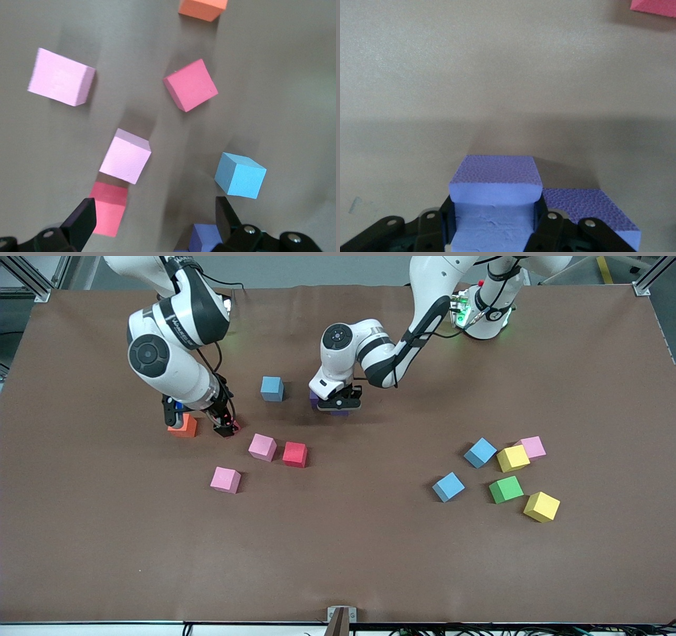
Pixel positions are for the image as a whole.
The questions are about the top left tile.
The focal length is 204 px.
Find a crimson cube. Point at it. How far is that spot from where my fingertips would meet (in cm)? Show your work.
Where the fingertips would meet: pixel (155, 200), depth ≈ 16.4 cm
Crimson cube: pixel (189, 84), depth ≈ 30.1 cm
Forward = object depth − fingertip depth = 30.1 − 16.4 = 13.7 cm
Right of the fingertips ≈ 4.1 cm
Down from the fingertips ≈ -12.2 cm
Total distance = √(forward² + right² + down²) = √(13.7² + 4.1² + (-12.2)²) = 18.8 cm
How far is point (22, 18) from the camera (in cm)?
30.3
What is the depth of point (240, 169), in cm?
34.3
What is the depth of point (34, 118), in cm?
33.5
